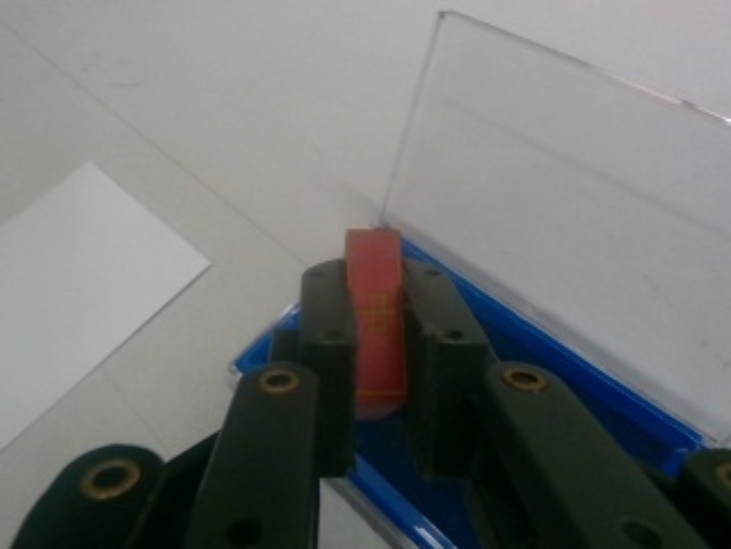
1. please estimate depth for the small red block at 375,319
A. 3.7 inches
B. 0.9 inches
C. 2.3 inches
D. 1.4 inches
A
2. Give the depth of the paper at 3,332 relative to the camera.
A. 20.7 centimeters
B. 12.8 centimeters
A
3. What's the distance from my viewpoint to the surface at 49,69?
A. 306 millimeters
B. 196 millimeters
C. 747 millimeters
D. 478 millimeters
A
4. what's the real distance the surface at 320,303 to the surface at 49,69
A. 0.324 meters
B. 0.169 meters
A
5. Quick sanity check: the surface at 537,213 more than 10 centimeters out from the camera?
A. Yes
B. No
A
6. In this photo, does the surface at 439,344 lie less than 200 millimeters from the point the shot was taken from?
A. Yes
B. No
A
